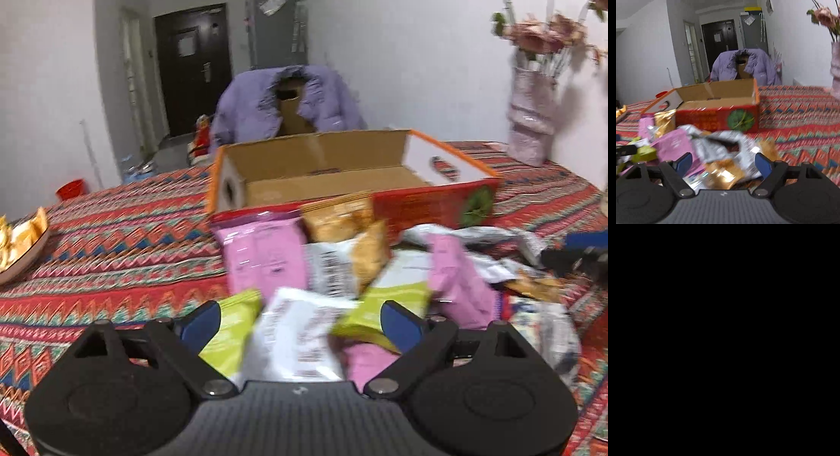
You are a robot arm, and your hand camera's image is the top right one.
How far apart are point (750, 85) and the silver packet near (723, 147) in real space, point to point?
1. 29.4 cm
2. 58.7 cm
1
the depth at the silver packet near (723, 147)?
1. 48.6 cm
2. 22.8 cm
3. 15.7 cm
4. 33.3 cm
2
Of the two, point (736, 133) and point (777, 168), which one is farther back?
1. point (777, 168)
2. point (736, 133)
2
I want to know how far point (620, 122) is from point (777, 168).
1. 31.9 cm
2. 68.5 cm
2
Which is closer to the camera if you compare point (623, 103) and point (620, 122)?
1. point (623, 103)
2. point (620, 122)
2
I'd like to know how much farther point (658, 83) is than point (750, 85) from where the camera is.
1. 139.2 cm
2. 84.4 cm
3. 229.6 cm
3
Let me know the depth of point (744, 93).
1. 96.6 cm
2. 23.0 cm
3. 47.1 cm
3
